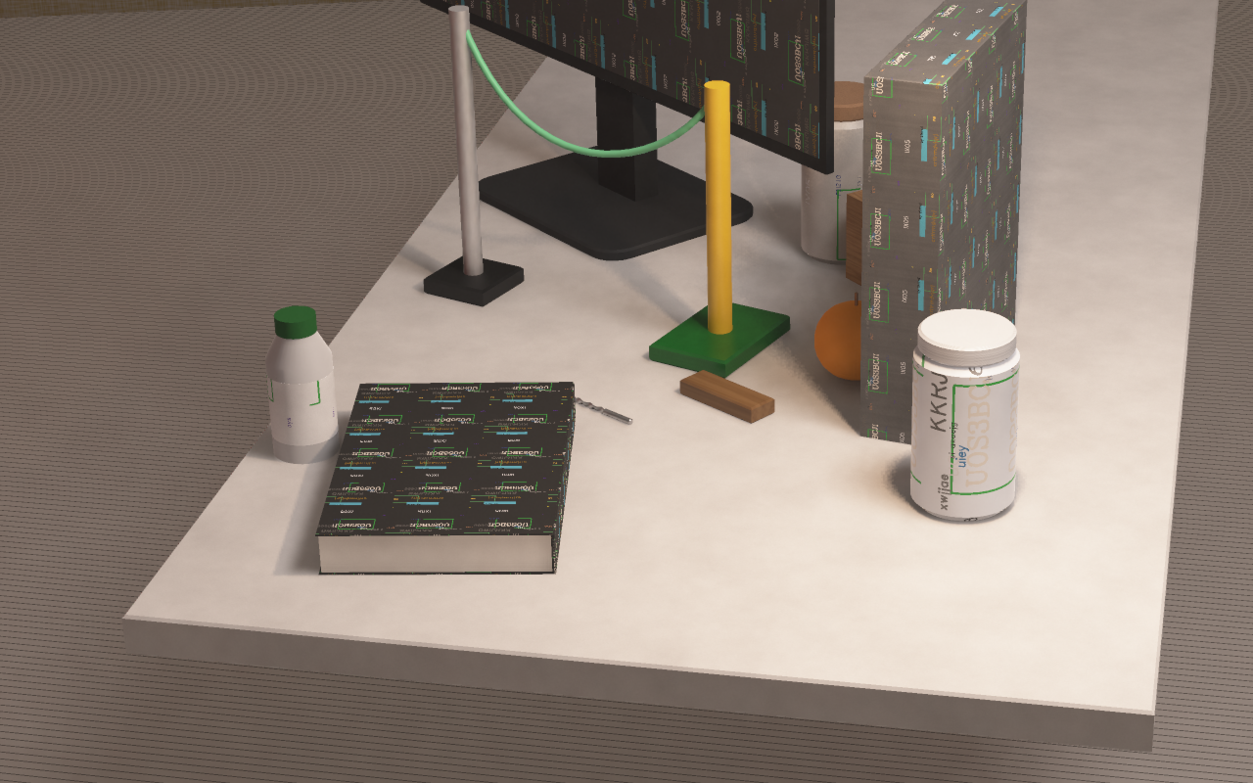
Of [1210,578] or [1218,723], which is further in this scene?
[1210,578]

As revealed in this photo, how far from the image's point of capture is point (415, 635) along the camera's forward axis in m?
1.753

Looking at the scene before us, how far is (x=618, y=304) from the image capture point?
87.28 inches

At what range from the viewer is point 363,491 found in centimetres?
186.8

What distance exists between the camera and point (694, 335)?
2.123 metres

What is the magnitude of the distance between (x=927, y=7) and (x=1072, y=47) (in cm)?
19.6

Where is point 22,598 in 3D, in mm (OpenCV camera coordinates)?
(-674, 231, 3035)

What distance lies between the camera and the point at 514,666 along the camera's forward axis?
68.31 inches

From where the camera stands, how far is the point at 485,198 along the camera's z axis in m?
2.421

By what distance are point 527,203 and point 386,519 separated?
62.3 cm

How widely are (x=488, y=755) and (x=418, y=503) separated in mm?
921

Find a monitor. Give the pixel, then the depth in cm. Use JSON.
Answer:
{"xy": [672, 73], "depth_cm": 227.5}

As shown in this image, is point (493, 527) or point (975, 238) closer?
point (493, 527)

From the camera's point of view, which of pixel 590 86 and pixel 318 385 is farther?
pixel 590 86

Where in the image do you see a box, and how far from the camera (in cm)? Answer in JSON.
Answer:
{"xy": [938, 191], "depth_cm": 188.3}

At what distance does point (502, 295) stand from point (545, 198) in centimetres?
19.1

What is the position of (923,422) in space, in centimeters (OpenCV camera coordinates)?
(20.2, 2.1, 185.0)

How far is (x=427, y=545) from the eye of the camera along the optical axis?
1817mm

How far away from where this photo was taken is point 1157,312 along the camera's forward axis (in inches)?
85.59
